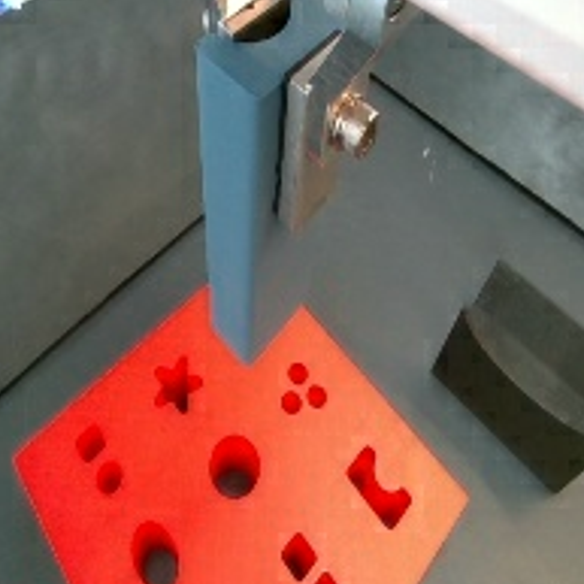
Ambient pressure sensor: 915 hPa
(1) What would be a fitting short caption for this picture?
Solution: Blue bar above a red shape board
(2) The spot at pixel <292, 467> and the red board at <170, 455>: distance?
Solution: 86 mm
(3) how far between the spot at pixel <413, 385> and the spot at pixel <49, 331>
Solution: 328 mm
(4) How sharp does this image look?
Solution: It looks a little soft and low in resolution, though the main shapes are still clear.
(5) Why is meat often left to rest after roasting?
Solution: Resting helps the meat hold on to its juices when it is carved.
(6) What's the z-distance of the red board at <170, 455> from the camera?
Solution: 334 mm
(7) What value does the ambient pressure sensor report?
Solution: 915 hPa
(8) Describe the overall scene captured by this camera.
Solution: A bright red board with variously shaped holes, including a star and several circles, lies on a dark grey surface. A blue bar-like part with a metal piece and bolt beside it reaches down from the top of the view. A dark block with a curved face sits at the right.
